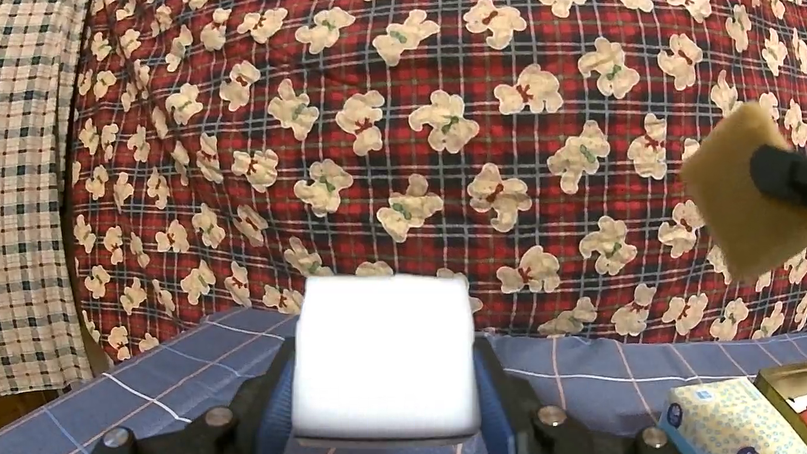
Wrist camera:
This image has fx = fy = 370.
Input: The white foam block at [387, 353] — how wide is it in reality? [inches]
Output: The white foam block at [387, 353]: about 2.1 in.
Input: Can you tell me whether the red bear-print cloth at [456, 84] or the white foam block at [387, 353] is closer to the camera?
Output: The white foam block is the nearer one.
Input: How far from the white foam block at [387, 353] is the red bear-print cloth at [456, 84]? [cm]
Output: Estimated: 35.4 cm.
